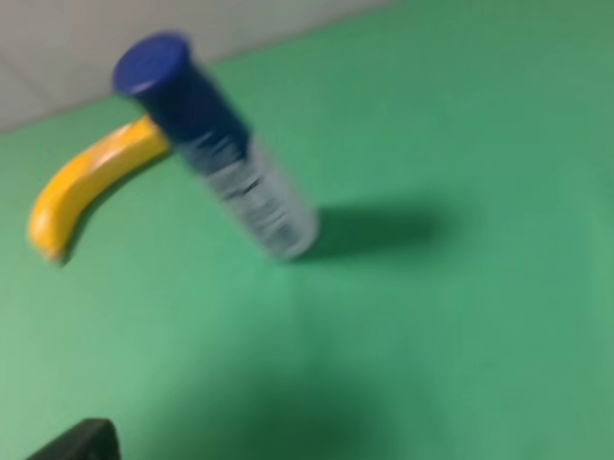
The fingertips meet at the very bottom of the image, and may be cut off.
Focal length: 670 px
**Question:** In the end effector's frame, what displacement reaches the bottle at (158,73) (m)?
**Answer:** Left by 0.103 m, up by 0.037 m and forward by 0.255 m.

